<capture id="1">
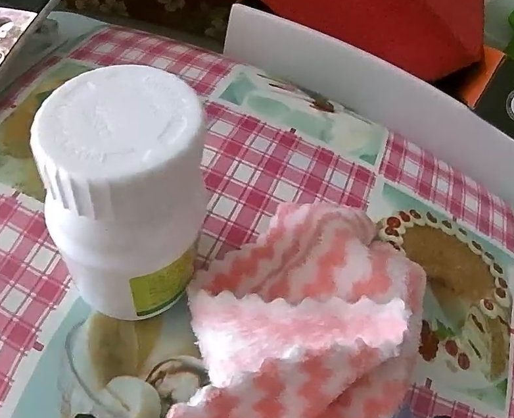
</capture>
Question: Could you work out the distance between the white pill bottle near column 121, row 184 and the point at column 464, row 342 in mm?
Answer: 200 mm

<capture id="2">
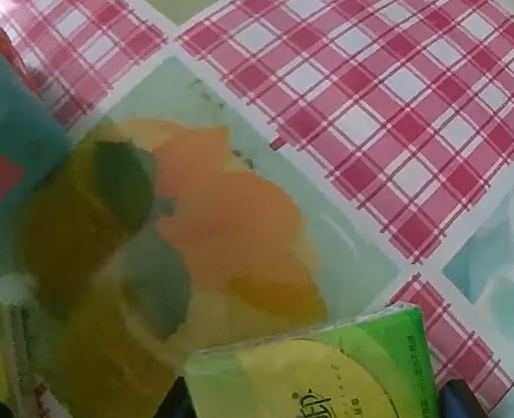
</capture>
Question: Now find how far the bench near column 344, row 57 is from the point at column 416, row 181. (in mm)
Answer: 54 mm

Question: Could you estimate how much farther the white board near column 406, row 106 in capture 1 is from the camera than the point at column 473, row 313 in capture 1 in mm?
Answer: 100 mm

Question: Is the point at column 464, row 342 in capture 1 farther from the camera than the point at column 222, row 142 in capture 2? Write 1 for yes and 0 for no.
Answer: 1

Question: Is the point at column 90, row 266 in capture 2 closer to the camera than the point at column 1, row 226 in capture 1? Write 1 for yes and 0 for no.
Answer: 1

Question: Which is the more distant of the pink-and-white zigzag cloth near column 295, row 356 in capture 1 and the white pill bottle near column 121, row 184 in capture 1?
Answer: The pink-and-white zigzag cloth

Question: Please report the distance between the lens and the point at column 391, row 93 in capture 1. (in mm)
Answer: 313 mm

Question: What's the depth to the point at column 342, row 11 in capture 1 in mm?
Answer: 297 mm

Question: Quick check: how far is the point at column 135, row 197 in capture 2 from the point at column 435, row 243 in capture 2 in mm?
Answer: 100 mm

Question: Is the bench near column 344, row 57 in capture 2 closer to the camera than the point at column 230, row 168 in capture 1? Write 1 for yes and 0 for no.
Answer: 1

